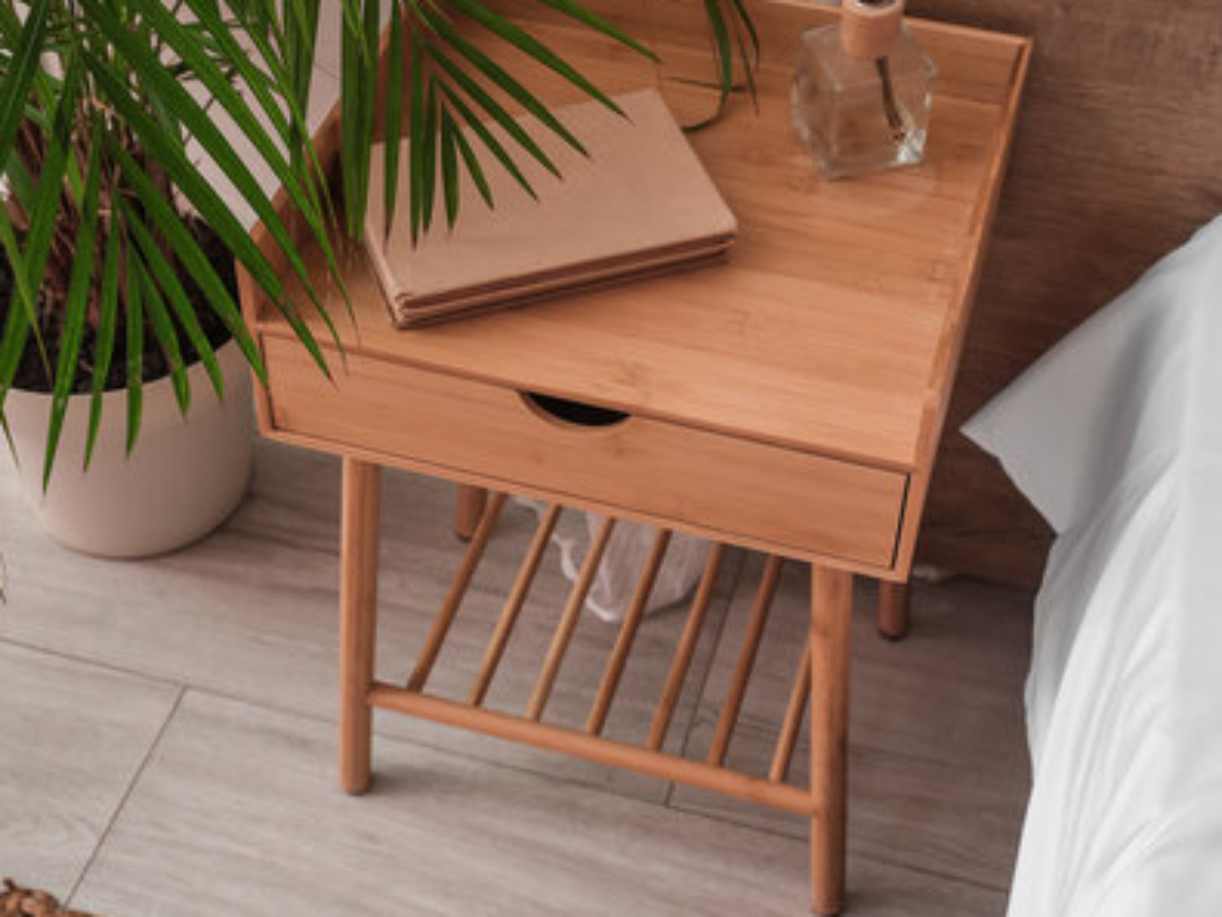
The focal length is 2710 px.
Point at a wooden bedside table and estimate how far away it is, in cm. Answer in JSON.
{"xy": [680, 384], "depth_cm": 143.9}
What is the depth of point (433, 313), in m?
1.46
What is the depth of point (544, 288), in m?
1.47
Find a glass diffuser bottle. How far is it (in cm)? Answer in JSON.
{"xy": [862, 87], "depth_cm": 151.1}
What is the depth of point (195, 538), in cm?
194.9
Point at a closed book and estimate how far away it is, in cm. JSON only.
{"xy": [560, 220], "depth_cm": 148.3}
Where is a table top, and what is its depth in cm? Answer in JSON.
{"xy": [791, 270], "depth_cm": 149.8}
